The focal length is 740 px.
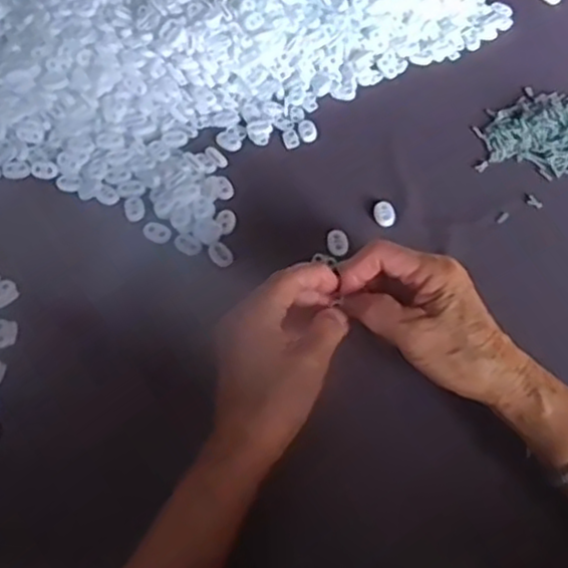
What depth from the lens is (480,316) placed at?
0.46m

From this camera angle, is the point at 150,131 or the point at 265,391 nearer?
the point at 265,391

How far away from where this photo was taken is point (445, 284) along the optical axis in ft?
1.51

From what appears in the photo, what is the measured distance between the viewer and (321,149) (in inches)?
25.04

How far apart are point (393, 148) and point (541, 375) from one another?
26.4 centimetres

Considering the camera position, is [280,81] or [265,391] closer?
[265,391]

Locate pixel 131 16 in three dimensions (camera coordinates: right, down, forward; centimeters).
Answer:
(-13.9, -24.5, 65.7)

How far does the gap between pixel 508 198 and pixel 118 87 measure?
34.5 centimetres

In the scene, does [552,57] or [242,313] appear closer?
[242,313]

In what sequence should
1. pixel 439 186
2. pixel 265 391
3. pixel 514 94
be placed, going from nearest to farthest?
pixel 265 391, pixel 439 186, pixel 514 94

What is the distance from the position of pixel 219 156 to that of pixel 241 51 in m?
0.11

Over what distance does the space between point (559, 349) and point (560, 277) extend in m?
0.06

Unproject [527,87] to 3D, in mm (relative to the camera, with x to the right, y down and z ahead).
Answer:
(232, -187, 691)

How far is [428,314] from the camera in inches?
18.06

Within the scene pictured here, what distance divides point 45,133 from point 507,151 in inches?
15.62

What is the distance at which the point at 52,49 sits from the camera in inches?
25.10

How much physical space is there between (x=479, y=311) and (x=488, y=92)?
31.2 centimetres

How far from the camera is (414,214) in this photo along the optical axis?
600mm

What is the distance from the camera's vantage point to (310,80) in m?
0.66

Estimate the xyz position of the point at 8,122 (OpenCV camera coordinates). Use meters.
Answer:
(-0.235, -0.138, 0.620)

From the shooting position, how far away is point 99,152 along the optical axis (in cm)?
61.0

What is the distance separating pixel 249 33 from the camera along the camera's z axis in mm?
651

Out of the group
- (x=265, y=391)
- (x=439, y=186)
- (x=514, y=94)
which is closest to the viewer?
(x=265, y=391)
